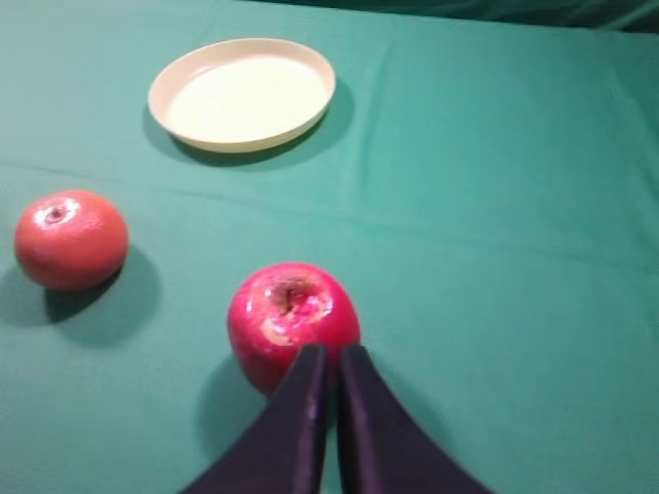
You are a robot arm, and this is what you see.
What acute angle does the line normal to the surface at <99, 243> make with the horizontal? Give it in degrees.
29°

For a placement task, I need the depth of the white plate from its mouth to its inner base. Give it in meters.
0.019 metres

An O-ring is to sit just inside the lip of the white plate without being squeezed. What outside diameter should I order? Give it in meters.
0.182 metres

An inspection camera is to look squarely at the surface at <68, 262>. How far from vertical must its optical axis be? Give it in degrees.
58°

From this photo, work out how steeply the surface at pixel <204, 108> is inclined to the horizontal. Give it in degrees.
2°

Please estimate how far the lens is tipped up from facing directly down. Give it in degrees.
40°

